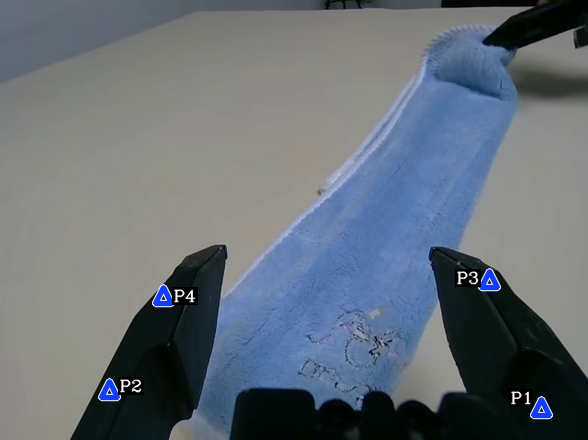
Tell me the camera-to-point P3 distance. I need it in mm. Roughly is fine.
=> 93 millimeters
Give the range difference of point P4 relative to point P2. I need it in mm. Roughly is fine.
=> 22 millimeters
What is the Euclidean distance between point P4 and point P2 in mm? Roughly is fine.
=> 25 millimeters
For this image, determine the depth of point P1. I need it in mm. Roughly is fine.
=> 71 millimeters
